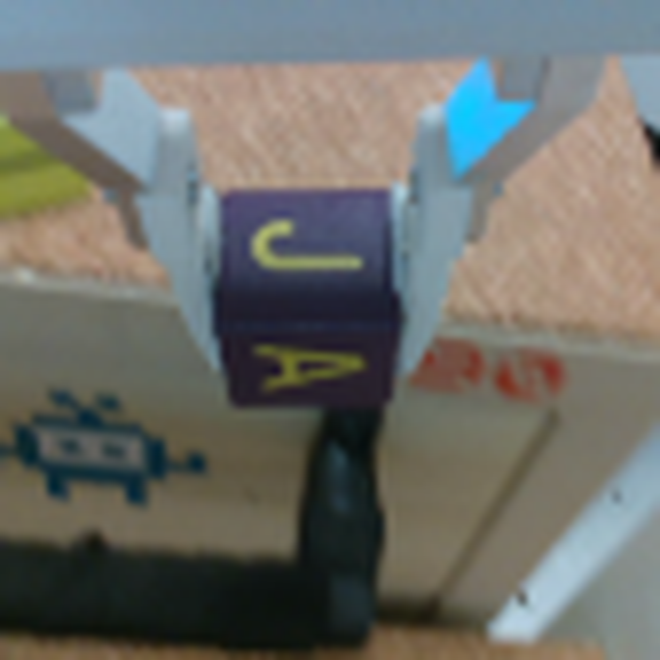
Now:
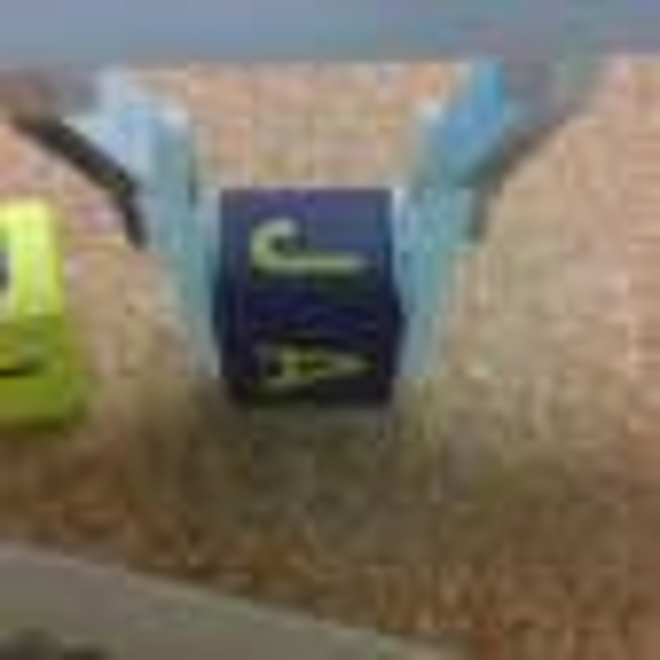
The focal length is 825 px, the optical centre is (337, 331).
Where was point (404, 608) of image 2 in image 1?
hidden
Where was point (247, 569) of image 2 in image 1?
hidden
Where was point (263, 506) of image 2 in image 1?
hidden
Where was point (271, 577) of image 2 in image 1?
hidden
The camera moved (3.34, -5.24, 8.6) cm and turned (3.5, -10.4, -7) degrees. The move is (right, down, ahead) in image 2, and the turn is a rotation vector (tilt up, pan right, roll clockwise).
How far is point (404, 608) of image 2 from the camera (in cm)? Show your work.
Match in image 1: hidden, so can't triangulate
Depth ≈ 17.1 cm
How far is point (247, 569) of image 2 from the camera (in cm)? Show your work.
Match in image 1: hidden, so can't triangulate
Depth ≈ 17.3 cm
